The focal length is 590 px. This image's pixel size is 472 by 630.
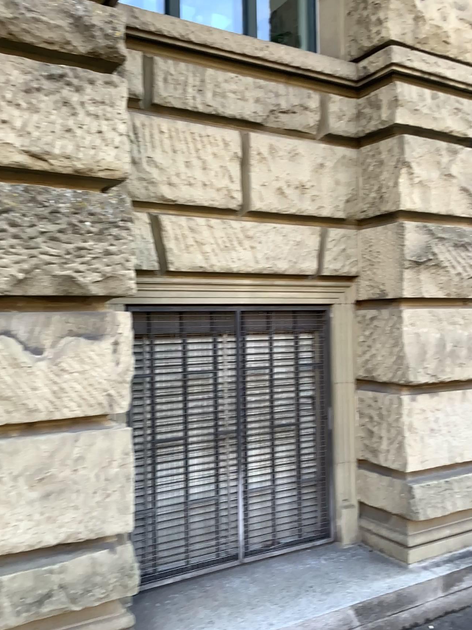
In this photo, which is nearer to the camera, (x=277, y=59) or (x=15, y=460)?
(x=15, y=460)

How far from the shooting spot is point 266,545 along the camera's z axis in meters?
3.66

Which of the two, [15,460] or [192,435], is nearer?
[15,460]

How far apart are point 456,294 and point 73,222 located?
2.37 meters

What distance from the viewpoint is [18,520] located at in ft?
7.45

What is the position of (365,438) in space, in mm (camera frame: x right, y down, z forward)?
(781, 739, 3529)

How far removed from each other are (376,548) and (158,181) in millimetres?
2509

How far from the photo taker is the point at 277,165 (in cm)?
348

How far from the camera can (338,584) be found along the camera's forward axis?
10.5 ft

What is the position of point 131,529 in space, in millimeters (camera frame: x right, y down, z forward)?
(-573, 1175, 3199)

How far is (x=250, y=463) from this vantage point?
3.64 meters

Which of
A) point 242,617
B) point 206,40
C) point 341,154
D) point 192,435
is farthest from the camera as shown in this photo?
point 341,154

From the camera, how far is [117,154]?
2529 mm

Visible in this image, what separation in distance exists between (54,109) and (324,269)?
186cm

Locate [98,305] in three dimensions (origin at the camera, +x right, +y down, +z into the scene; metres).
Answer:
(-0.59, -0.04, 2.51)

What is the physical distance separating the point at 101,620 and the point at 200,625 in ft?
1.70

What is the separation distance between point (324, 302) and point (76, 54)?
2.03 metres

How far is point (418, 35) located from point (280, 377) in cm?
230

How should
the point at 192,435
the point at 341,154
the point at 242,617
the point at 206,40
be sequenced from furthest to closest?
1. the point at 341,154
2. the point at 192,435
3. the point at 206,40
4. the point at 242,617

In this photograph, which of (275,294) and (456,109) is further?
(456,109)

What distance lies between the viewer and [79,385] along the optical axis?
2.42 meters

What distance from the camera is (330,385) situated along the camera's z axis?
12.5ft

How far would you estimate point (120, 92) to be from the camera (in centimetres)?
258
